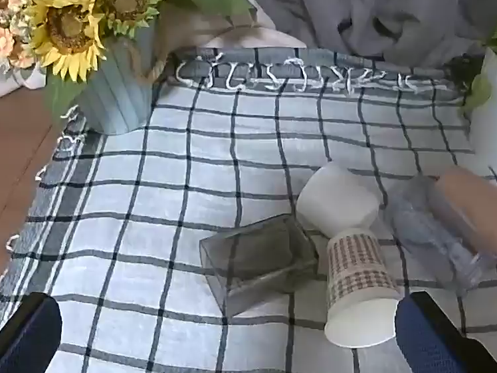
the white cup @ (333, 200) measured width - 7.5 cm.
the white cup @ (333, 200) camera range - 38.9 cm.
